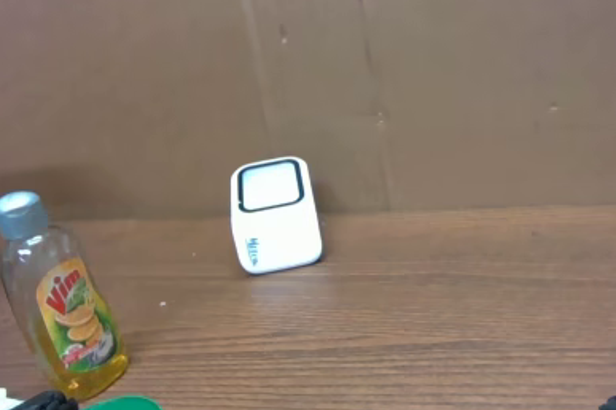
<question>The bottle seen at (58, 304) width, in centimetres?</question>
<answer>6 cm</answer>
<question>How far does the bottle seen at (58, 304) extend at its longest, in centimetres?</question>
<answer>16 cm</answer>
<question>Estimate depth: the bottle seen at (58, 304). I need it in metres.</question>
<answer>0.38 m</answer>
